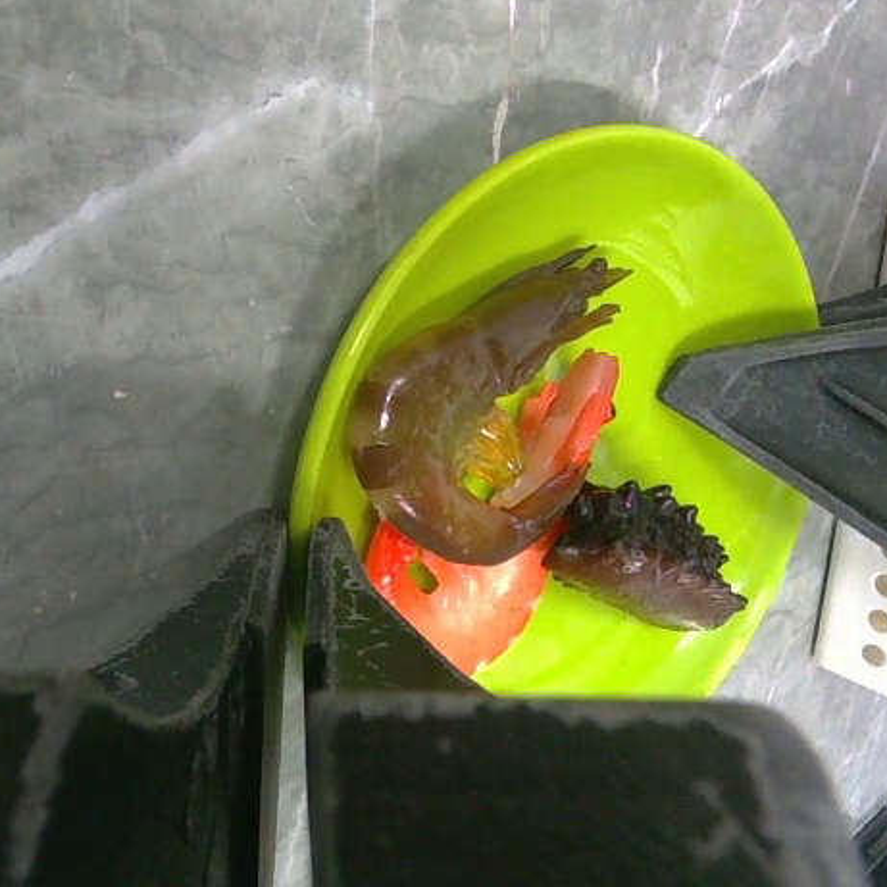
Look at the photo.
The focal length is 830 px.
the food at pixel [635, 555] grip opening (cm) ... 2.5
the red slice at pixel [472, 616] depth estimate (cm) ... 16.3
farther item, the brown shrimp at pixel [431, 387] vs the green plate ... green plate
